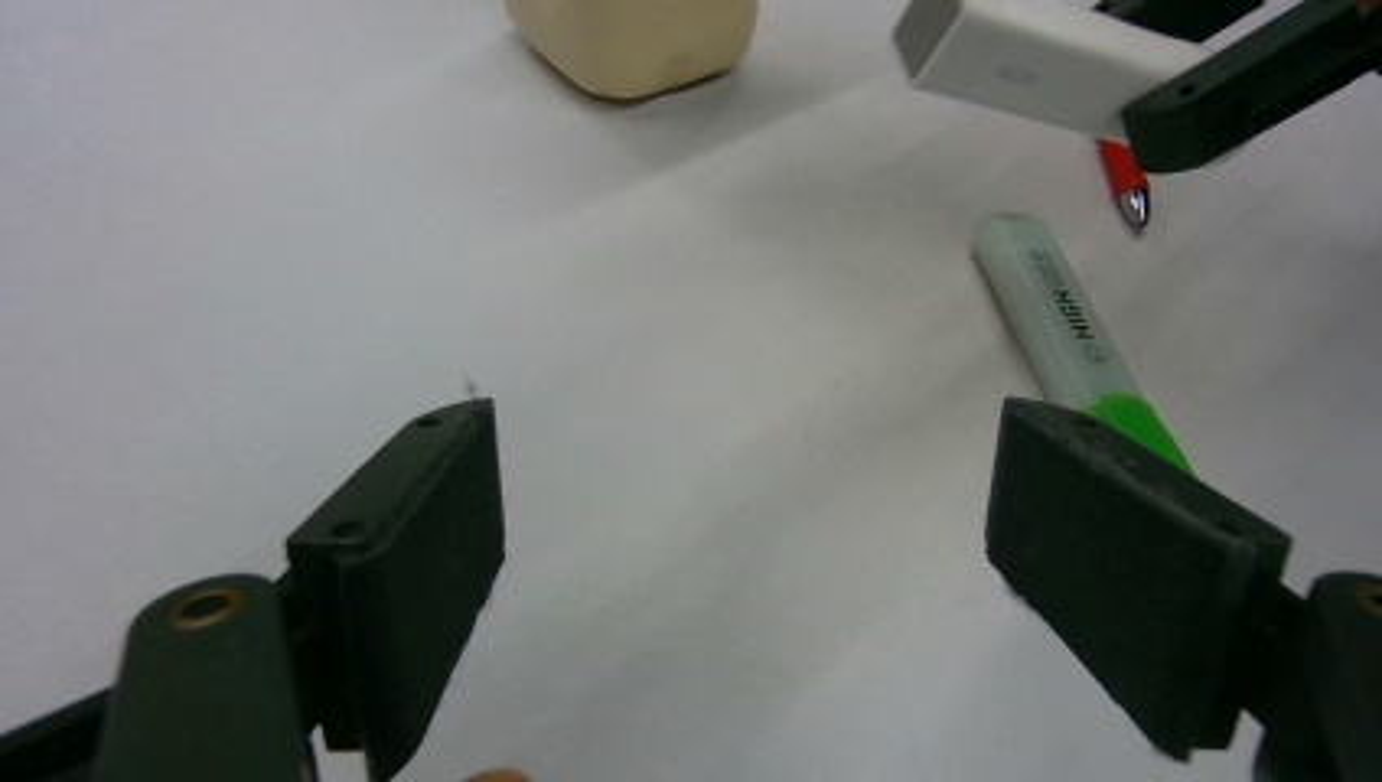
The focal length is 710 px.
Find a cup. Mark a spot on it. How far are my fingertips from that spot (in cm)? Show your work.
Where the fingertips would meet: at (751, 438), depth ≈ 11.4 cm
Cup: at (637, 40), depth ≈ 24.9 cm
Forward = object depth − fingertip depth = 24.9 − 11.4 = 13.5 cm
Right of the fingertips ≈ -2.9 cm
Down from the fingertips ≈ -13.1 cm
Distance = √(forward² + right² + down²) = √(13.5² + (-2.9)² + (-13.1)²) = 19.0 cm
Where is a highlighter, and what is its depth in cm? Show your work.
Pixel: (1070, 333)
Edges: (1036, 376), (1106, 334)
Size in the image = √((1106 − 1036)² + (376 − 334)²) = 82 px
True size ≈ 2.5 cm
Depth = focal length × true size ÷ size in the image = 710 × 2.5 ÷ 82 = 21.6 cm
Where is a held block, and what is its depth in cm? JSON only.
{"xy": [1044, 60], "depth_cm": 14.5}
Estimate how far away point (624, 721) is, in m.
0.147
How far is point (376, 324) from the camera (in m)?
0.201
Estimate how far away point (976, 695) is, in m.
0.158
